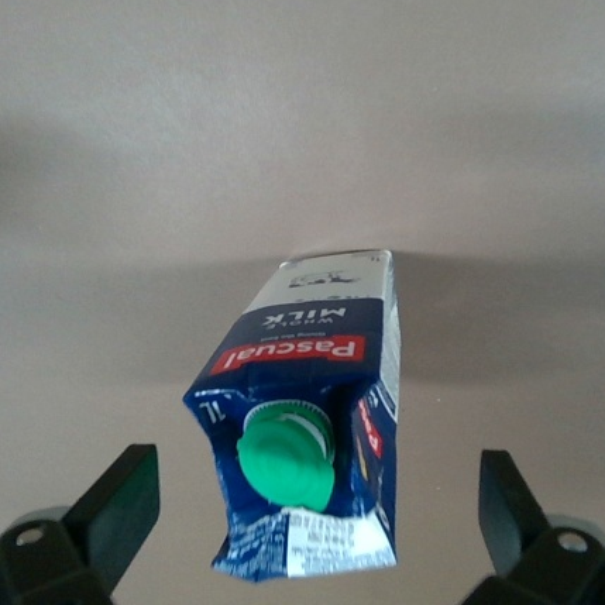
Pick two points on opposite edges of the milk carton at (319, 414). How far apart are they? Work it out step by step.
Physical size ≈ 7.1 cm
Opposite edges: (202, 426), (397, 407)
Apparent size = sqrt((397 - 202)^2 + (426 - 407)^2) = 196 px
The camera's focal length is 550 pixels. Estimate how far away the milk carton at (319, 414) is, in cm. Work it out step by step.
Depth = focal length * physical size / apparent size = 550 * 7.1 / 196 = 19.9 cm
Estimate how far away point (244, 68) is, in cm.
34.1
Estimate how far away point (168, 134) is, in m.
0.35
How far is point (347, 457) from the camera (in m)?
0.18
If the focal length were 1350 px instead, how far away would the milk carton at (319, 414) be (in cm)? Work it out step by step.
Depth = focal length * physical size / apparent size = 1350 * 7.1 / 196 = 48.9 cm
